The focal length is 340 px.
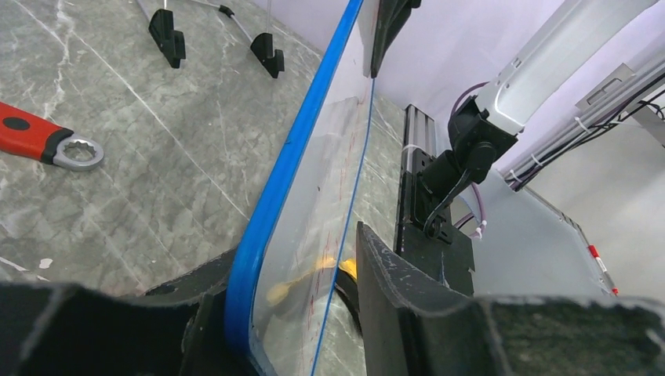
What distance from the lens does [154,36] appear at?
15.88 inches

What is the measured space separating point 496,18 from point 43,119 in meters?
0.689

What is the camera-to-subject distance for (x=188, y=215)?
28.2 cm

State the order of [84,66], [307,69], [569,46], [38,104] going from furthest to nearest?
1. [307,69]
2. [569,46]
3. [84,66]
4. [38,104]

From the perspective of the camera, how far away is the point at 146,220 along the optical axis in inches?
10.20

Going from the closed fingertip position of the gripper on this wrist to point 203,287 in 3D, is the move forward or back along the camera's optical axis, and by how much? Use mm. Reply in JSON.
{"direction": "back", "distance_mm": 72}

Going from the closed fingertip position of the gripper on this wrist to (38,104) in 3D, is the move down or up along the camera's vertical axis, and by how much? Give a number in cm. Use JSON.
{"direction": "up", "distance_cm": 8.7}

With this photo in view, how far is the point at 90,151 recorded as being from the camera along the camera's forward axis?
26.7 centimetres

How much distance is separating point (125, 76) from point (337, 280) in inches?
11.63

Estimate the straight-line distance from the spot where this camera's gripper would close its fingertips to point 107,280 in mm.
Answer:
163

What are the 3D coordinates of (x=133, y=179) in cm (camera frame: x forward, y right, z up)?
(27.5, -16.2, 0.8)

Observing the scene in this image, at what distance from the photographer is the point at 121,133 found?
0.297 metres

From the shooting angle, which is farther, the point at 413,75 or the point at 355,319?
the point at 413,75

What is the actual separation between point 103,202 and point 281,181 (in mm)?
224

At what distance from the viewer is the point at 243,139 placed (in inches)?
14.98

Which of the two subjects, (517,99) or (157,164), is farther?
(517,99)

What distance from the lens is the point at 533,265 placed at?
58.1 centimetres

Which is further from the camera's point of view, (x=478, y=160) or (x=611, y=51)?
(x=611, y=51)

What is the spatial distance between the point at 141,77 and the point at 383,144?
1.165 ft

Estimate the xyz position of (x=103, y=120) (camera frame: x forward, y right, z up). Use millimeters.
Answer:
(295, -201, 62)

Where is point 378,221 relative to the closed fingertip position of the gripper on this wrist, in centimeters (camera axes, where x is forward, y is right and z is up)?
(27.2, 6.4, -2.1)

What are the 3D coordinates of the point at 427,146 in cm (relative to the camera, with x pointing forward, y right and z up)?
(65.6, 18.6, 8.4)

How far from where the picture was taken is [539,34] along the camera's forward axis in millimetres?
382

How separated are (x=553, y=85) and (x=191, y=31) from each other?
465mm

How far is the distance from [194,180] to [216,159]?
0.040 meters

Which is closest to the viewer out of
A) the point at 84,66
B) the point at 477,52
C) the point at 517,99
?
the point at 84,66

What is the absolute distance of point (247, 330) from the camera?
79 mm
